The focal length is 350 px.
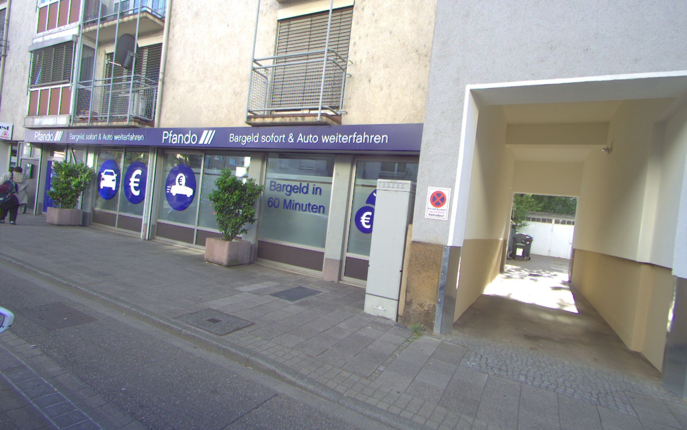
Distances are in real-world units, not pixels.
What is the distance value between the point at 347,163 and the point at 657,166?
15.4ft

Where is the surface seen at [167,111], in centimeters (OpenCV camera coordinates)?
(-478, -293, 952)

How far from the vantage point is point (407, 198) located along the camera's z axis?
192 inches

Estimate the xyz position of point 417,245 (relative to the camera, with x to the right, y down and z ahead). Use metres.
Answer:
(0.96, 0.27, 4.70)

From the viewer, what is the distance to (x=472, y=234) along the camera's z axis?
19.2 ft

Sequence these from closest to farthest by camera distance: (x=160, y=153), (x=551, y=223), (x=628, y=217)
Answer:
(x=628, y=217), (x=160, y=153), (x=551, y=223)

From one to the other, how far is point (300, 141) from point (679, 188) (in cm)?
560

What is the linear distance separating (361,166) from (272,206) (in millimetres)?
2179

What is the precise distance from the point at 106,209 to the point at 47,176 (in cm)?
326

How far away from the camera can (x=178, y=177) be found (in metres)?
9.35

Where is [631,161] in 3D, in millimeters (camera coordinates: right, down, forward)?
(4836, -1032, 5955)

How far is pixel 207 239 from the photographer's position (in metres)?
8.75

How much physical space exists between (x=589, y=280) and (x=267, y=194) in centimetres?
848

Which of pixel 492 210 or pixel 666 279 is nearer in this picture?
pixel 666 279

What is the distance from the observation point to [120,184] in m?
10.5

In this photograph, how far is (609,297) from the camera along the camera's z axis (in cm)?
670

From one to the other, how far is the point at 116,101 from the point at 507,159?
10984 millimetres

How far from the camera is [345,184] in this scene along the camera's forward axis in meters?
6.88

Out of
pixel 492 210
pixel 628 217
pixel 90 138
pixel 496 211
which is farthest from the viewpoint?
pixel 90 138

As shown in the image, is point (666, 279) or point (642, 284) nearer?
point (666, 279)

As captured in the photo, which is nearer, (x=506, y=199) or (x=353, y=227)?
(x=353, y=227)

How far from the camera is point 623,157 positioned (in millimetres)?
6592

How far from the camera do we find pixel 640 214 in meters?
5.06
